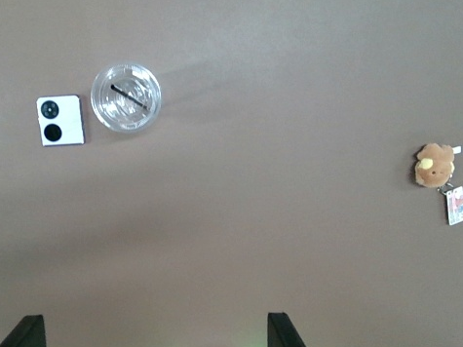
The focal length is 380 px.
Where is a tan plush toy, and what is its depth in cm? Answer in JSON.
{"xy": [436, 167], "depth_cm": 65.8}
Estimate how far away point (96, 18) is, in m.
0.64
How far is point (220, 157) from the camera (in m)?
0.69
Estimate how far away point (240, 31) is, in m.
0.64
